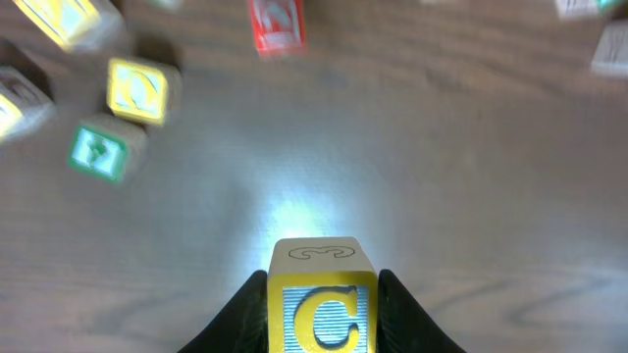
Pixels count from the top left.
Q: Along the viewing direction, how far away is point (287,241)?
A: ~0.109 meters
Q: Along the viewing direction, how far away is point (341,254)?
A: ~0.095 meters
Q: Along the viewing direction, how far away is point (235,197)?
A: ~0.249 meters
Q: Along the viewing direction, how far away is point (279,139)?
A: ~0.236 meters
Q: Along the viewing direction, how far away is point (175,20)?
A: ~0.200 meters
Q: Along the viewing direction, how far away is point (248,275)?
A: ~0.277 meters
